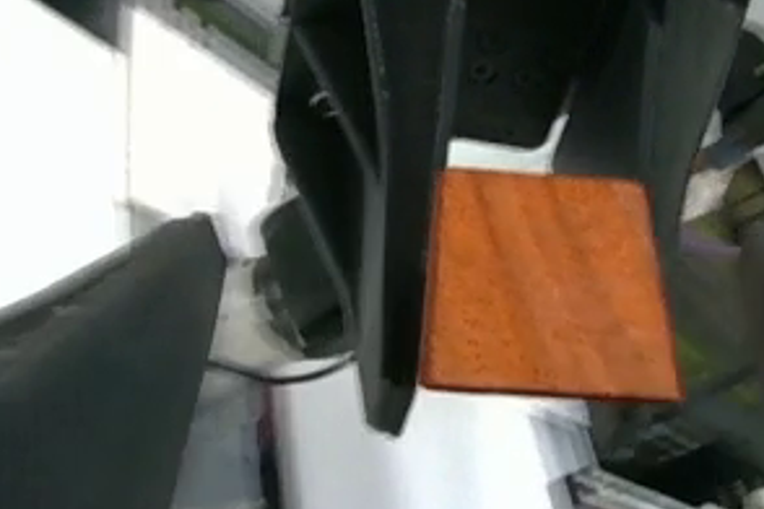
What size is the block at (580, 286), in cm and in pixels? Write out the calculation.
True span ~ 2.9 cm
Edge pixels: (430, 277), (663, 292)
Span in pixels = sqrt((663 - 430)**2 + (292 - 277)**2) = 233 px
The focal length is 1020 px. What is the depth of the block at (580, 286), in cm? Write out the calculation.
Distance = focal length * true span / span in pixels = 1020 * 2.9 / 233 = 12.7 cm
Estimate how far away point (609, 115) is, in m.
0.189
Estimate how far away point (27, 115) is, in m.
0.626
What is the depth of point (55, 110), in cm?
65.1
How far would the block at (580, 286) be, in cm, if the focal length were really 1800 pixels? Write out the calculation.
Distance = focal length * true span / span in pixels = 1800 * 2.9 / 233 = 22.4 cm
